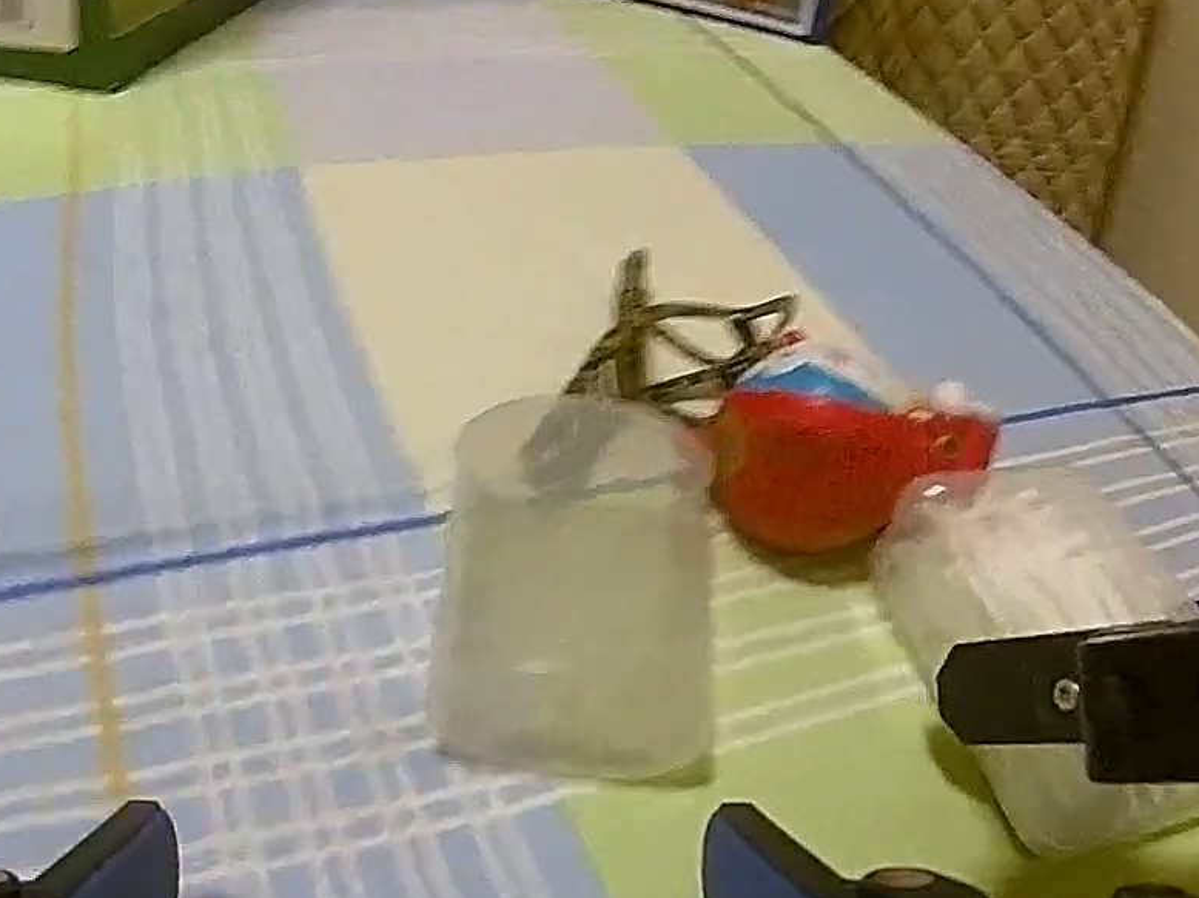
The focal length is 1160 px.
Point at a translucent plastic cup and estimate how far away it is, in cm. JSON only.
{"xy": [570, 656], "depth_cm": 22.5}
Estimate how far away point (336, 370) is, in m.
0.292
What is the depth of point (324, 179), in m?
0.368
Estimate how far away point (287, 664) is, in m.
0.221
